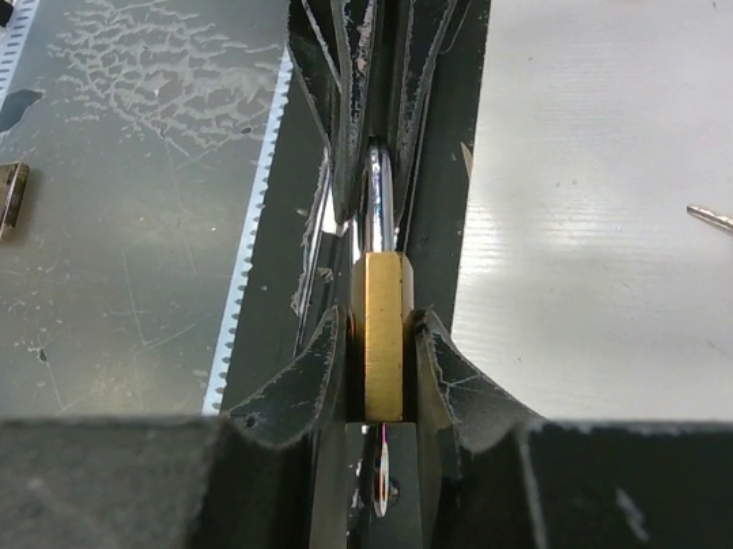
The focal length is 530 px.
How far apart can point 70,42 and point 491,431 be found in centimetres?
63.8

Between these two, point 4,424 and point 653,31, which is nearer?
point 4,424

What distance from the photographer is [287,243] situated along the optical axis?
1.301ft

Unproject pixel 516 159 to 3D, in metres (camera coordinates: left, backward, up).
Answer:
(-0.101, -0.352, 0.078)

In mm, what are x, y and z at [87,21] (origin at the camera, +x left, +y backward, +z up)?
(289, -553, 263)

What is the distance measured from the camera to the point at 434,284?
0.36m

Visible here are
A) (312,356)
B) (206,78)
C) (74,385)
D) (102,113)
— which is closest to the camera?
(312,356)

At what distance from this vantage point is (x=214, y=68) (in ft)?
1.54

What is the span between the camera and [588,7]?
1.178ft

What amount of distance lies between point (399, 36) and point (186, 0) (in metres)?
0.45

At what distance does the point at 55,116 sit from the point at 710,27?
0.57 meters

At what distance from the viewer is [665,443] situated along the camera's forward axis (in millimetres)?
33

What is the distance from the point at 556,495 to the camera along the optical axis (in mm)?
32

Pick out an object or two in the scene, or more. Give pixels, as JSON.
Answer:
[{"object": "key", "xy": [382, 489]}]

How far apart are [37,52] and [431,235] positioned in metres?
0.49

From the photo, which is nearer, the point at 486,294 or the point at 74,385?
the point at 486,294

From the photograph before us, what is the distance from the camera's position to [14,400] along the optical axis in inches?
17.94

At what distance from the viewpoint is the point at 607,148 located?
1.086 feet
